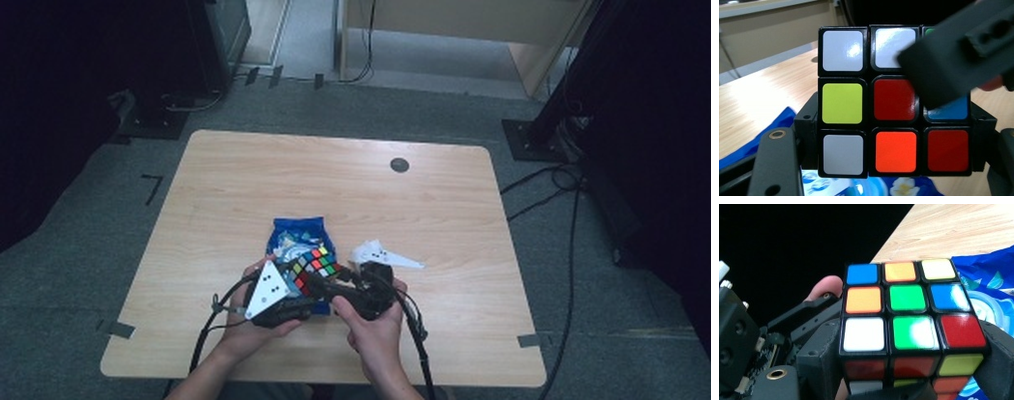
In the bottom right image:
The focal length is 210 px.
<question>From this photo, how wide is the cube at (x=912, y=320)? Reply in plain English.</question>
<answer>The width of the cube at (x=912, y=320) is 5.2 centimetres.</answer>
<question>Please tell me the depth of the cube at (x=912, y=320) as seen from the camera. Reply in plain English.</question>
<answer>The camera is separated from the cube at (x=912, y=320) by 7.9 centimetres.</answer>
